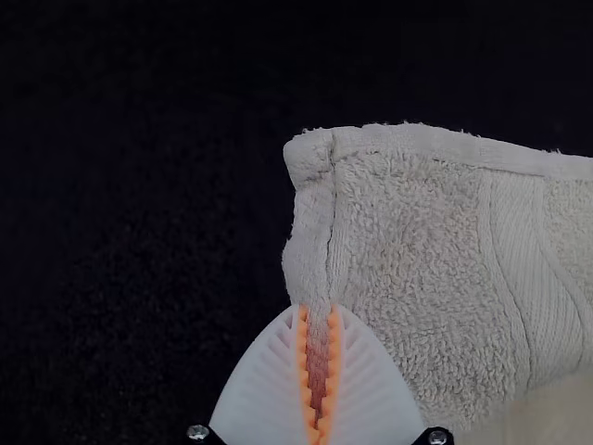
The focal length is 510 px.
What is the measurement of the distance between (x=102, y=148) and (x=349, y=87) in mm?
120

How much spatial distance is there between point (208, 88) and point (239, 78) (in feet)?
0.05

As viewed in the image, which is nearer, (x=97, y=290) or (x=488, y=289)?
(x=488, y=289)

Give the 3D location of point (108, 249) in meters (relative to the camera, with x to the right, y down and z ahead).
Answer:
(-0.089, 0.008, 0.195)

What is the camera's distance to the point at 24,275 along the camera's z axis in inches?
7.34

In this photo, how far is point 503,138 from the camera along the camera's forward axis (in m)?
0.23

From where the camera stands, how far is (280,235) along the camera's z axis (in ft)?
0.67

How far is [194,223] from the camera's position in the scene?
0.20 metres

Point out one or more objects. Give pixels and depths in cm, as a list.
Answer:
- terry towel [408,241]: 15.8 cm

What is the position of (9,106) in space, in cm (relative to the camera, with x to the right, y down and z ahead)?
(-16.8, -6.7, 21.5)

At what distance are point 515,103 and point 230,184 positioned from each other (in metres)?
0.15

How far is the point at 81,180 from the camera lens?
0.672 feet

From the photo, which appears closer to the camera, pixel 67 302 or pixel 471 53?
pixel 67 302

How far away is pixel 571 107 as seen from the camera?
0.815ft

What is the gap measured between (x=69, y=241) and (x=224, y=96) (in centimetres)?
9.7

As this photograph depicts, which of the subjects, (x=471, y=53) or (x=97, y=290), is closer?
(x=97, y=290)

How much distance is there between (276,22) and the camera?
246 mm

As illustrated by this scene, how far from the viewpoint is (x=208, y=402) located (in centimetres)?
17.9
